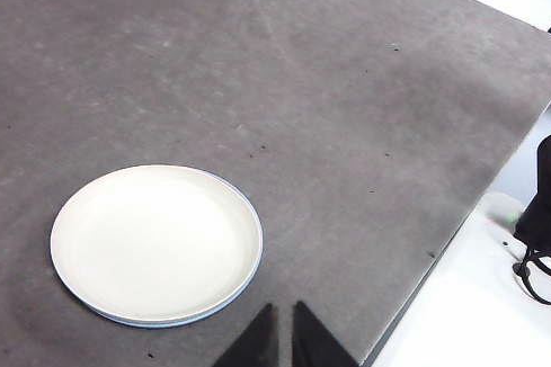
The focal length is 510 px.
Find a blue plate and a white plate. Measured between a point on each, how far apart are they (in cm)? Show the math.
Blue plate: at (251, 270), depth ≈ 52.6 cm
White plate: at (154, 243), depth ≈ 54.3 cm
Difference in the image plane ≈ 10.7 cm
Depth difference = 54.3 − 52.6 = 1.7 cm
Straight-line distance = √(difference in the image plane² + depth difference²) = √(10.7² + 1.7²) = 10.8 cm
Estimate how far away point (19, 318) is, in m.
0.473
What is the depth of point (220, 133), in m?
0.667
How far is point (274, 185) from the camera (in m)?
0.619
